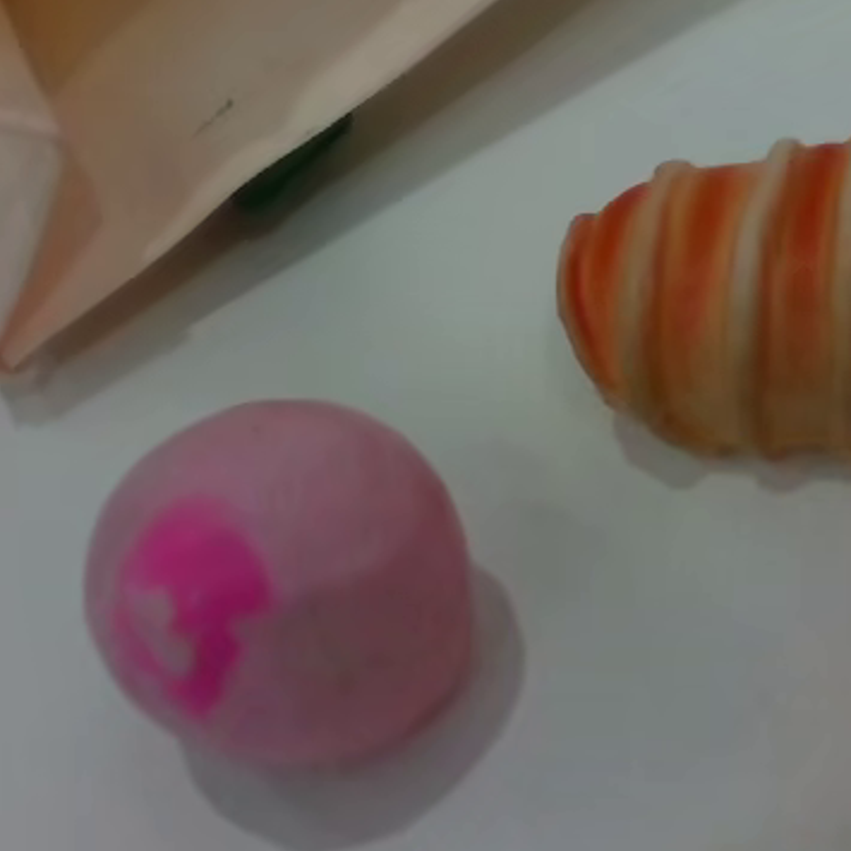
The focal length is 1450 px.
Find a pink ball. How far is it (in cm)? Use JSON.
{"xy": [284, 571], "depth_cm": 21.8}
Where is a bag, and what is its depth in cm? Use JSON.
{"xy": [97, 20], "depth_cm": 43.0}
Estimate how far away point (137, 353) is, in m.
0.342
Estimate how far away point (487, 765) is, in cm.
24.0
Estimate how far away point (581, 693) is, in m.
0.244
